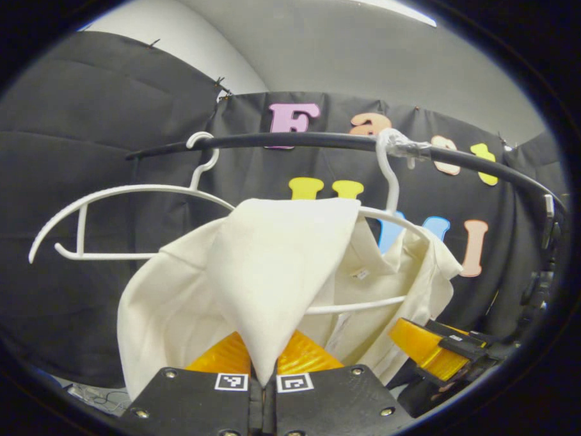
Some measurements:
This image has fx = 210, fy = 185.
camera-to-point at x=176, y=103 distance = 31 inches
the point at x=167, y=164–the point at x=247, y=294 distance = 38 inches
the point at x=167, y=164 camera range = 32 inches
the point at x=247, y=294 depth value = 4 inches
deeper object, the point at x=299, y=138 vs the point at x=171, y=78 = The point at x=171, y=78
